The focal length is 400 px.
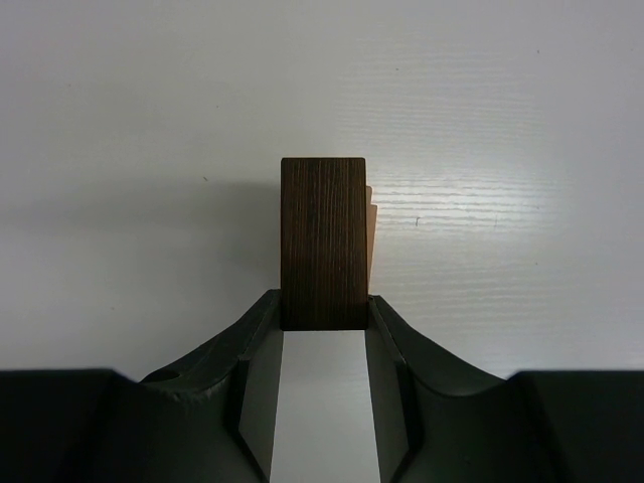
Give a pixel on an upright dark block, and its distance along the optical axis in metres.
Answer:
(322, 242), 0.133 metres

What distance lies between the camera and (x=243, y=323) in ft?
0.361

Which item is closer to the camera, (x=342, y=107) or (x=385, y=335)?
(x=385, y=335)

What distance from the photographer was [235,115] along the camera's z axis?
24.6 cm

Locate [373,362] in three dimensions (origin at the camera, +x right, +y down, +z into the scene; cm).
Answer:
(1.3, 3.5, 11.9)

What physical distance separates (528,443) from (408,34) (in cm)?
25.7

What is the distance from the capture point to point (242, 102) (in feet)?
0.804

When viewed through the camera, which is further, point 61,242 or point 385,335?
point 61,242

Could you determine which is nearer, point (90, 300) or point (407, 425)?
point (407, 425)

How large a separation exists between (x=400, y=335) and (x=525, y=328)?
0.195 metres

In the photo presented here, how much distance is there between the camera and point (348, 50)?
0.799 feet

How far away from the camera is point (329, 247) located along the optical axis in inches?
5.26

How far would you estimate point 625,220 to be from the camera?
9.95 inches

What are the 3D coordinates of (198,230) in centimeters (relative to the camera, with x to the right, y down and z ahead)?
(-8.3, -1.0, 25.1)

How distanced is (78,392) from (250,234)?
0.221 metres

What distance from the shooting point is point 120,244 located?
0.251 metres

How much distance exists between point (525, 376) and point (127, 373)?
27.8cm

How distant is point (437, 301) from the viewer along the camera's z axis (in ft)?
0.840

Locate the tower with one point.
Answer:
[368, 234]
